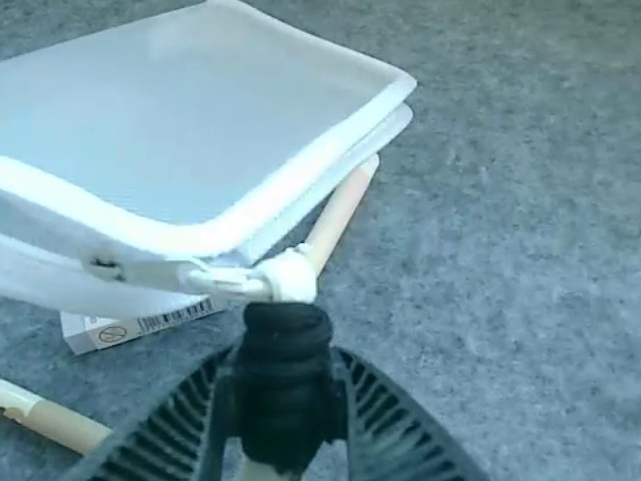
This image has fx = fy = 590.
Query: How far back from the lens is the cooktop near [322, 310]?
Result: I don't see the cooktop anywhere in the frame.
